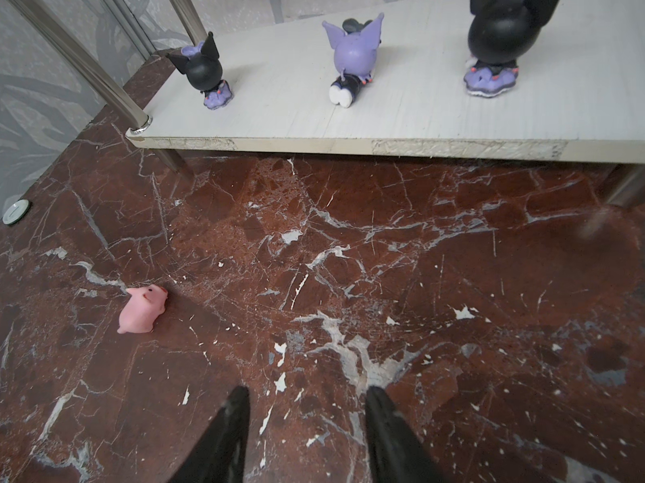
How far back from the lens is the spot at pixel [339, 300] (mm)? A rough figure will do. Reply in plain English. The spot at pixel [339, 300] has a depth from the camera of 226mm.
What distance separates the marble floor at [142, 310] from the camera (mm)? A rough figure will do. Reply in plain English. The range from the camera to the marble floor at [142, 310] is 240mm.
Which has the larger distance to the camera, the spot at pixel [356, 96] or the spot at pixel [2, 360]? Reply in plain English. As for the spot at pixel [356, 96] and the spot at pixel [2, 360], the farther away is the spot at pixel [2, 360].
